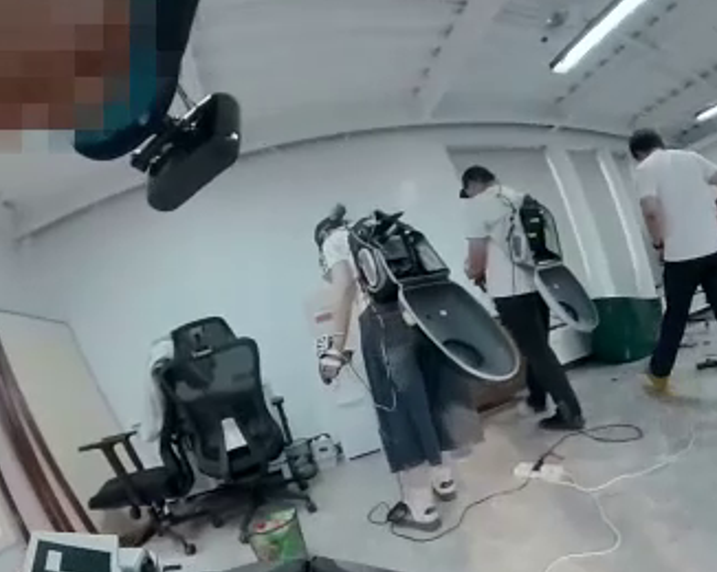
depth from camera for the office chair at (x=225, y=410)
163.2 centimetres
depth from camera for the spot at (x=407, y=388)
127.8 centimetres
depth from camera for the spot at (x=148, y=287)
261.5 centimetres
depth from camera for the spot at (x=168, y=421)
160.4 centimetres
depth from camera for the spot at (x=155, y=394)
161.8 centimetres
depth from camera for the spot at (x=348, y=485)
191.8 centimetres
